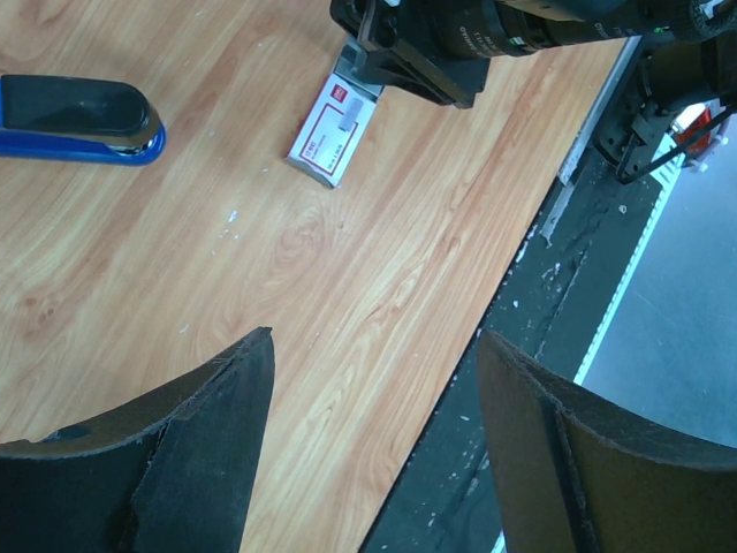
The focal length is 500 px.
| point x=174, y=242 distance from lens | 31.7 cm |
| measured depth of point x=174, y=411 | 8.5 cm |
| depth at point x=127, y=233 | 30.6 cm |
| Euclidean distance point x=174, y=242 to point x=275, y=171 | 8.1 cm |
